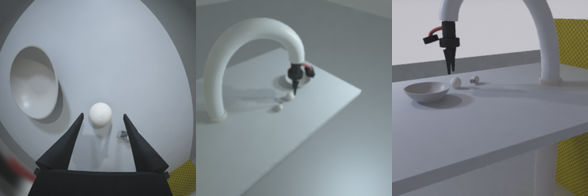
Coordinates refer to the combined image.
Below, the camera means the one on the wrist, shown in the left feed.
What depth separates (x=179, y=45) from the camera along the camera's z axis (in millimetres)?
632

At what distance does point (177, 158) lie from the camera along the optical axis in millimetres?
243

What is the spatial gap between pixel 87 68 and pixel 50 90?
91 mm

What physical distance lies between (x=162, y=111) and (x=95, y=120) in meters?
0.158

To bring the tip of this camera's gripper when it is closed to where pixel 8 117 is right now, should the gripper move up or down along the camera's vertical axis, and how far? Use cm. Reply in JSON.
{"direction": "down", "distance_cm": 5.3}

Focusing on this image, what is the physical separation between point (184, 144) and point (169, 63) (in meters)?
0.340

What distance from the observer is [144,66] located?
0.147m

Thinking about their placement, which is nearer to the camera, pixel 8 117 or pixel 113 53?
pixel 113 53

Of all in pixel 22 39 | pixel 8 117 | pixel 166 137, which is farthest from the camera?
pixel 8 117

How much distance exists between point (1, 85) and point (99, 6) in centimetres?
38.4

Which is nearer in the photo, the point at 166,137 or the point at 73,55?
the point at 73,55

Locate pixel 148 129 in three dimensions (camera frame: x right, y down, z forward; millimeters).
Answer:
(127, 79, 191)

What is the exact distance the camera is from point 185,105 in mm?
162

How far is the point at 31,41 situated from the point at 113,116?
26.1cm

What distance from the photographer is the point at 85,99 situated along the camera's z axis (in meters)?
0.179

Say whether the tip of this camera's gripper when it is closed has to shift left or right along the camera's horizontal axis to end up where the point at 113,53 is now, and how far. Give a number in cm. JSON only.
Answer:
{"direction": "right", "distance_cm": 1.9}

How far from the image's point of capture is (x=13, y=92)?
0.150m

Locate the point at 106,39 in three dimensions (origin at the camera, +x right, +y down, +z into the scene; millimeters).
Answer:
(14, -105, 139)

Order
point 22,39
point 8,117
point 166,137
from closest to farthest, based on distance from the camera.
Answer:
point 22,39 → point 166,137 → point 8,117

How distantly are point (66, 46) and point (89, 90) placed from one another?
0.328 feet

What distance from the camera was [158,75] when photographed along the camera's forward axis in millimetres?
150

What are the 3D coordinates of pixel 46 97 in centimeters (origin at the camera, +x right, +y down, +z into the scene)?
(-11.6, -0.1, 18.0)

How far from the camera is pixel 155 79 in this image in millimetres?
153

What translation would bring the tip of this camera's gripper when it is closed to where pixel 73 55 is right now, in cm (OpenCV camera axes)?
(-5.5, -10.5, 2.9)

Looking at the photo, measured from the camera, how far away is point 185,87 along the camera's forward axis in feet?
0.483

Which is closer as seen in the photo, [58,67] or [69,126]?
[58,67]

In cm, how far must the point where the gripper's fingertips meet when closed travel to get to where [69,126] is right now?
12.2
